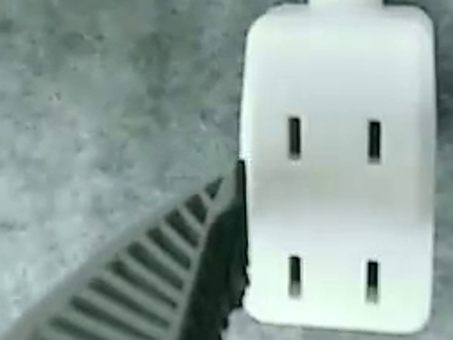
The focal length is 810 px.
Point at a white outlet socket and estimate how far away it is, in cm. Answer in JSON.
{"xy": [338, 168], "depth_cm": 12.4}
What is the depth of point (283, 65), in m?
0.122
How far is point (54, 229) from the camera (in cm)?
15.8
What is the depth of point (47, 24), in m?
0.145
